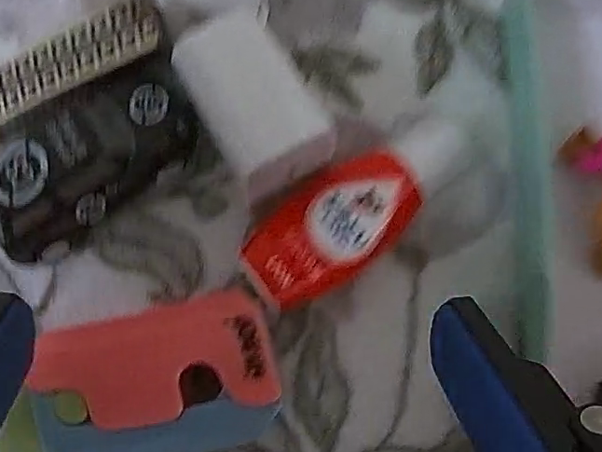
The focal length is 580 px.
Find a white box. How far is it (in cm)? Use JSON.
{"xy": [254, 91], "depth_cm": 14.3}
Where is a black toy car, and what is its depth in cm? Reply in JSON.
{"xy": [87, 166], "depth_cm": 15.8}
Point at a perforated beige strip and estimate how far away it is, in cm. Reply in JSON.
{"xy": [59, 68], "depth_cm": 17.7}
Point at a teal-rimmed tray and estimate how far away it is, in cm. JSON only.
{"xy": [520, 138], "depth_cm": 16.3}
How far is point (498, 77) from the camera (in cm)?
17.8
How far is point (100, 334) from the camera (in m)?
0.148
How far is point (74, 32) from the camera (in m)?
0.177
